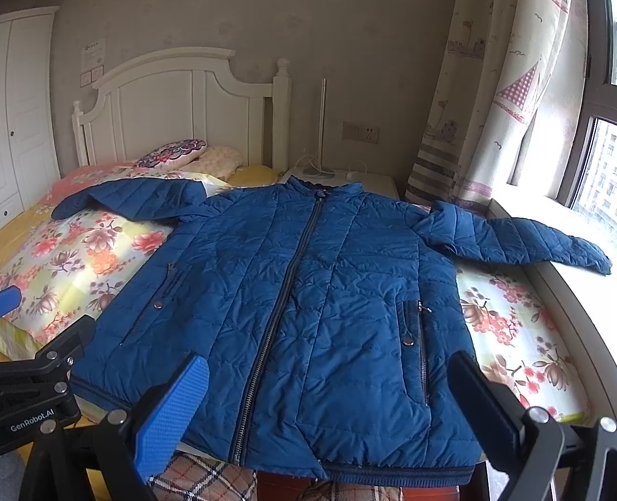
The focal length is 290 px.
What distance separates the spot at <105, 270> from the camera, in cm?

about 44.6cm

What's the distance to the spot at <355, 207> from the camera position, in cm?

about 63.1cm

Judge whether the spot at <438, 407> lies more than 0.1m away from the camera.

yes

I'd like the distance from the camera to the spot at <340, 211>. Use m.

about 0.611m

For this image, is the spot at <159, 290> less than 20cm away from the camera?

no

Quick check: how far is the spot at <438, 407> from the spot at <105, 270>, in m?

about 0.565m

